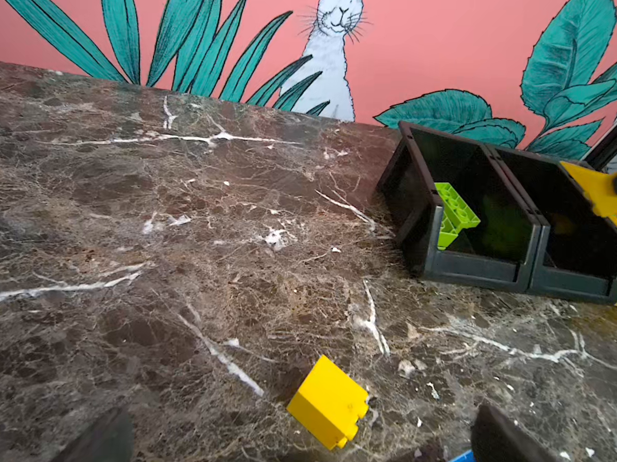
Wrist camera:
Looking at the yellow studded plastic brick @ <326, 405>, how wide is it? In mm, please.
Close to 43 mm.
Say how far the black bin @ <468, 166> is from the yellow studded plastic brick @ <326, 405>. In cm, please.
About 34.8 cm, straight-line.
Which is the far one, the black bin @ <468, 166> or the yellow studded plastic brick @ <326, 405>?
It would be the black bin.
